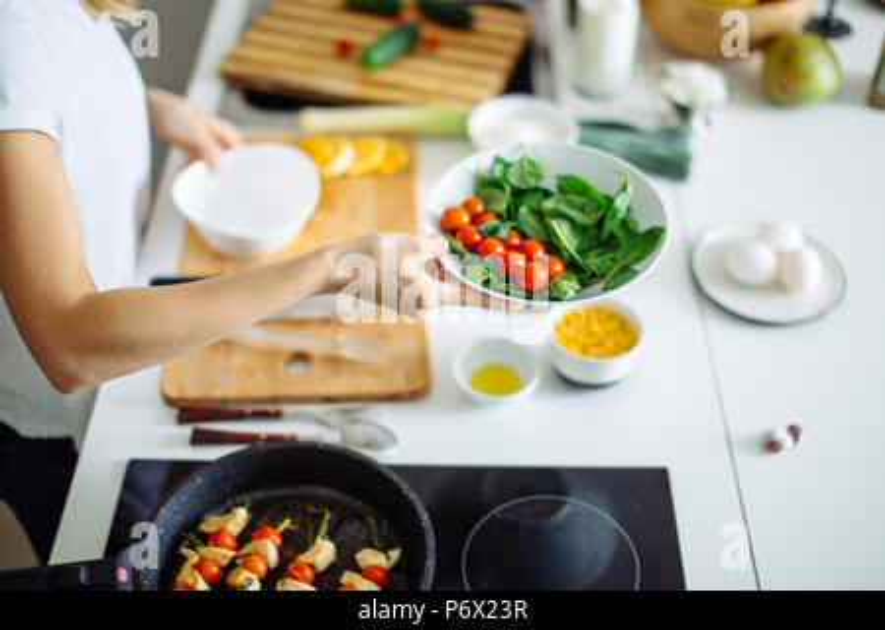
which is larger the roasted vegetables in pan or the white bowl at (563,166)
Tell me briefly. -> Going with the white bowl.
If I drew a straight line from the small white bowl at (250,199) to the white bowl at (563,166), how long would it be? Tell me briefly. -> roughly 1.2 feet
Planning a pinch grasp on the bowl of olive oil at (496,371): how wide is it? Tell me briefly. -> It measures about 0.3 feet.
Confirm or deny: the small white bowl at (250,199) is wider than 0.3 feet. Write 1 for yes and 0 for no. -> 1
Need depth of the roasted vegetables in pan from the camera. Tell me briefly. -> It's roughly 3.6 feet from the lens.
